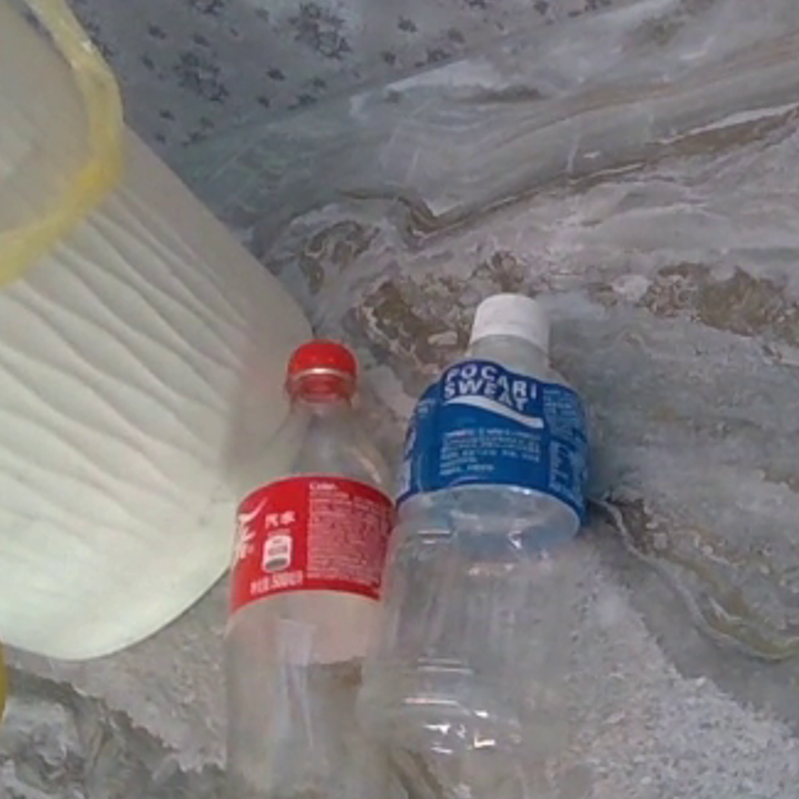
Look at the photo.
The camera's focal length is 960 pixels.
Prompt: Where in the image can you see a red-labelled bottle? Answer in JSON.
Response: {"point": [306, 561]}

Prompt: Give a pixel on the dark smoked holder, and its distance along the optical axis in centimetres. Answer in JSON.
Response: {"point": null, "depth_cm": null}

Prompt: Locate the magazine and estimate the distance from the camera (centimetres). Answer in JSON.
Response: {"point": null, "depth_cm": null}

Prompt: Along its longest axis, how long is the blue-labelled bottle (centimetres)? Answer in JSON.
Response: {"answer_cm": 17.1}

